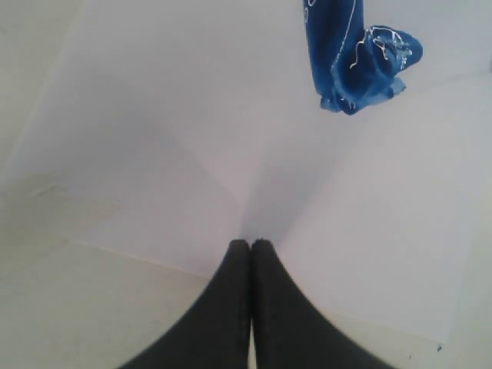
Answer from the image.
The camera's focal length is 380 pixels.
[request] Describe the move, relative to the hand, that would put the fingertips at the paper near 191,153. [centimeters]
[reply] 1.8 left, 3.4 up and 1.3 forward
